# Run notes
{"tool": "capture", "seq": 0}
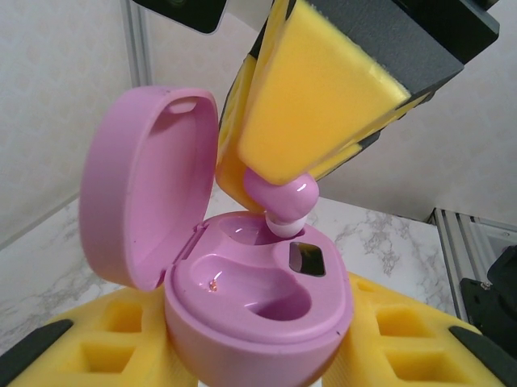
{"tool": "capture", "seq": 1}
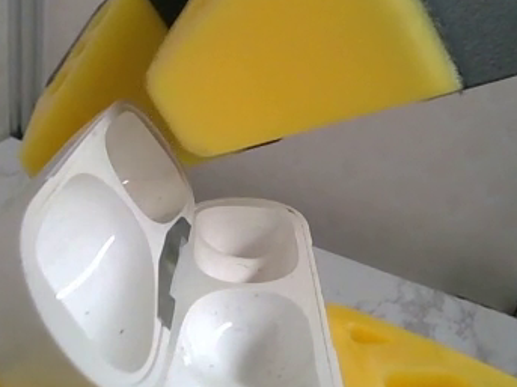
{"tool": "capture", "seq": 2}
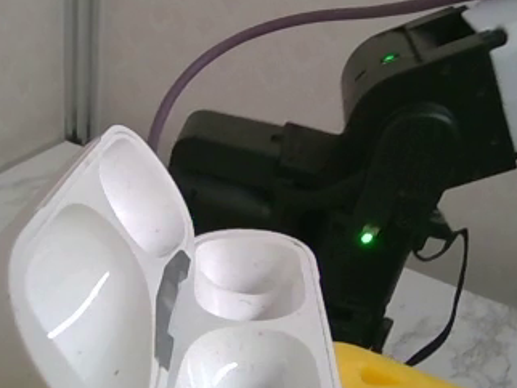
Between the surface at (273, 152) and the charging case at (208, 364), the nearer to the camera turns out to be the charging case at (208, 364).
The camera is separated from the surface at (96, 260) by 6.7 centimeters.
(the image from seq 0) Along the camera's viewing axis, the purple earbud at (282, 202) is 7.9 centimeters out.
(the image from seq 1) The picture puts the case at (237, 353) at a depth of 6.6 centimeters.
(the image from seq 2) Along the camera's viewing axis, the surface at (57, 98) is 87.0 centimeters out.
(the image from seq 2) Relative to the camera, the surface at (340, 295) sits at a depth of 30.2 centimeters.
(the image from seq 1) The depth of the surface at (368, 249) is 78.2 centimeters.
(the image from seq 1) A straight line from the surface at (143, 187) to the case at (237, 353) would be 3.0 centimeters long.
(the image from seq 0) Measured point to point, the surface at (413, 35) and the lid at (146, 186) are 7.4 centimeters apart.
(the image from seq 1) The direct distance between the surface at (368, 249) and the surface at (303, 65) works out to 72.5 centimeters.
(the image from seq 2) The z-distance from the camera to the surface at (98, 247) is 6.9 centimeters.
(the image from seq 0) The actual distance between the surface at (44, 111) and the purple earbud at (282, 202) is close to 61.9 centimeters.
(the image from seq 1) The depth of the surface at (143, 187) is 8.5 centimeters.
